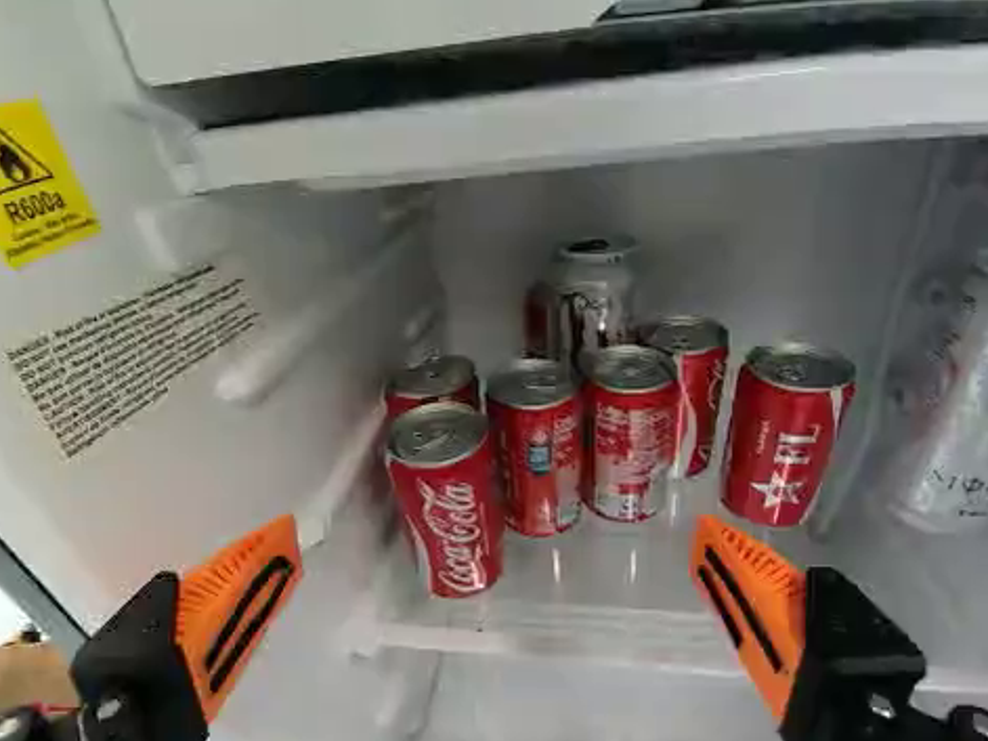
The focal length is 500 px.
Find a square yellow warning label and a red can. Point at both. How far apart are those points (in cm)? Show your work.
Square yellow warning label: pixel (1, 154), depth ≈ 11.4 cm
Red can: pixel (793, 387), depth ≈ 26.5 cm
Gap in the image plane ≈ 27.9 cm
Depth gap = 26.5 − 11.4 = 15.1 cm
Distance = √(gap in the image plane² + depth gap²) = √(27.9² + 15.1²) = 31.7 cm
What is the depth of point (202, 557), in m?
0.178
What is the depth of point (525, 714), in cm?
42.4
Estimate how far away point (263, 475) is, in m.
0.210
